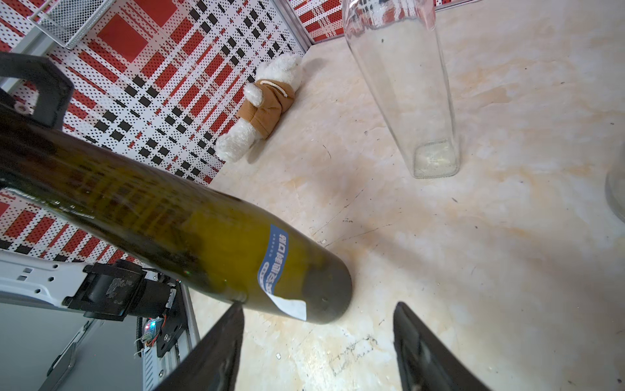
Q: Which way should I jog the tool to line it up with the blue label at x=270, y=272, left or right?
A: left
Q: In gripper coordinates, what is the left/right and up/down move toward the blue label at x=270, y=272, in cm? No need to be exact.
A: left 3 centimetres / down 4 centimetres
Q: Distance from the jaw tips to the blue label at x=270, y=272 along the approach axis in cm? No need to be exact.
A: around 6 centimetres
